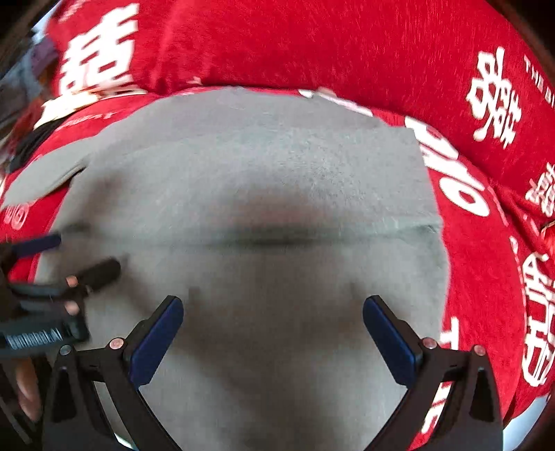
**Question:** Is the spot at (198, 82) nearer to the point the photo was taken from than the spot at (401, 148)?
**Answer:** nope

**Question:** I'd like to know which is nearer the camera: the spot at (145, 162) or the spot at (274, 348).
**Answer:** Should be the spot at (274, 348).

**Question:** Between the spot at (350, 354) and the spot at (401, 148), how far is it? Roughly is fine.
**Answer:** I'd say 9 inches.

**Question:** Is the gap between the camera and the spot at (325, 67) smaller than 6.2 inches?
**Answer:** nope

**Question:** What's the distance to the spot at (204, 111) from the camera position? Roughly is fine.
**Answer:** Close to 9 inches.

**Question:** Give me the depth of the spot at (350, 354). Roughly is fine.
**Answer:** I'd say 4 inches.

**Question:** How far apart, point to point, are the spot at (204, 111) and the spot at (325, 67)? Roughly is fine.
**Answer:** Roughly 8 inches in a straight line.

